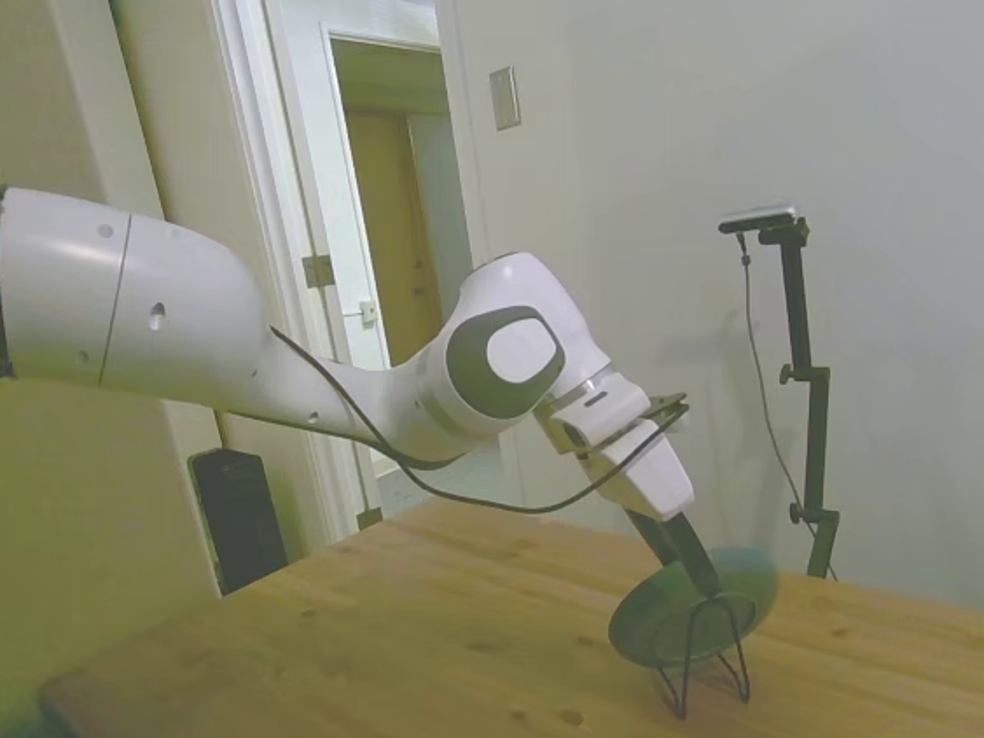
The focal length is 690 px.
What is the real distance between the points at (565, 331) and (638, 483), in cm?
14.5
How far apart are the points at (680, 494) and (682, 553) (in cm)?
7.8
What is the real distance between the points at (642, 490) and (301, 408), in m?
0.276
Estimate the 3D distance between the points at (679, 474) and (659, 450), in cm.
2.5
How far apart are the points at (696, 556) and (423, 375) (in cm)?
28.1
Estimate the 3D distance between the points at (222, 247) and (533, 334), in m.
0.229
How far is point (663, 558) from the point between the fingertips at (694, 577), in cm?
4.2
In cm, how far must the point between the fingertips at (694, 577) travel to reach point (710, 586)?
4.4
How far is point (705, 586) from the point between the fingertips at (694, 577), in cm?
4.5
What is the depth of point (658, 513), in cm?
54.5
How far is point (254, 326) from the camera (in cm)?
44.0
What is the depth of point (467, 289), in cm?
58.7
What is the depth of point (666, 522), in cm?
58.4
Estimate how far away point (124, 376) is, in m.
0.401
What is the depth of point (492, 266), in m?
0.582
